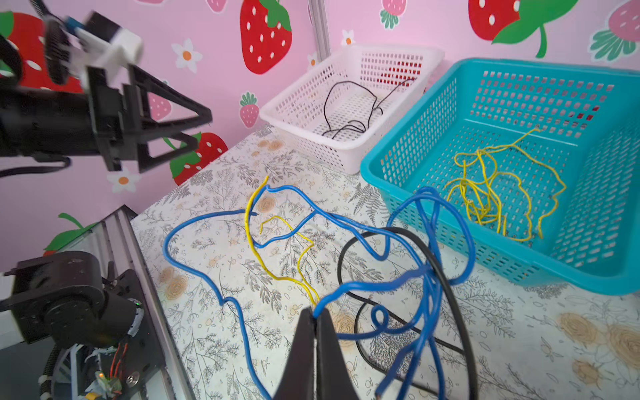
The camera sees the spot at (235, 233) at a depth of 42.6 cm.
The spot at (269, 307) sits 32.5 cm from the camera.
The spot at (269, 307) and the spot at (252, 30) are 62.8 cm apart.
